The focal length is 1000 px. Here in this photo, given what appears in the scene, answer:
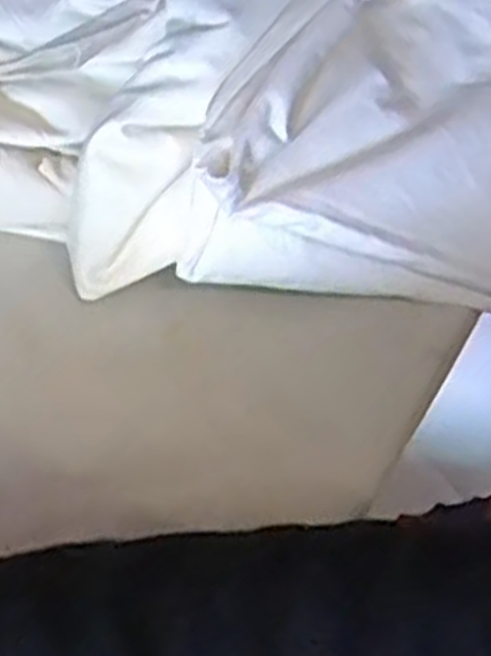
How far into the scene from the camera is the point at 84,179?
0.492m

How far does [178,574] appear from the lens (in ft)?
1.064

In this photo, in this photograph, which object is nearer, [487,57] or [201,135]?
[201,135]

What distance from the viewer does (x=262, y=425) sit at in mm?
456

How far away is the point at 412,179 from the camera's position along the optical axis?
0.518m

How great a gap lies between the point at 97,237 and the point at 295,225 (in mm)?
99

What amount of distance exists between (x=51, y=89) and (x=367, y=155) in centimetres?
17.6

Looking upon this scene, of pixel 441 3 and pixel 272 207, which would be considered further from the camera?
pixel 441 3

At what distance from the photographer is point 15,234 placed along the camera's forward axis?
0.534 meters

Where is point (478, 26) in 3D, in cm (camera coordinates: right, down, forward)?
(13.6, -17.7, 59.9)

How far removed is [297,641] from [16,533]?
0.524 ft

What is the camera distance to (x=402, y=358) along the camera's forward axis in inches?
19.38

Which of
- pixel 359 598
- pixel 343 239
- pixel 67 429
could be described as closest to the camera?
pixel 359 598

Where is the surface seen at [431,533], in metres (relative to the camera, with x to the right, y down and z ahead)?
(0.058, 0.064, 0.320)

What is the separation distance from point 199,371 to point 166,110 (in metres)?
0.126

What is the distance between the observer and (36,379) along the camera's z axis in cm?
47.6

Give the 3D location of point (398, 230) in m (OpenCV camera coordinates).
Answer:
(0.077, -0.049, 0.512)

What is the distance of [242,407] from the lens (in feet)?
1.507

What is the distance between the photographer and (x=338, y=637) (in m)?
0.299

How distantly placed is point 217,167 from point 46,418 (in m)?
0.141

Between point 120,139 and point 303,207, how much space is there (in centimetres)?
9.5

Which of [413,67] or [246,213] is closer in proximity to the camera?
[246,213]

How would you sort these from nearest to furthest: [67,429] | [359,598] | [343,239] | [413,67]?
1. [359,598]
2. [67,429]
3. [343,239]
4. [413,67]
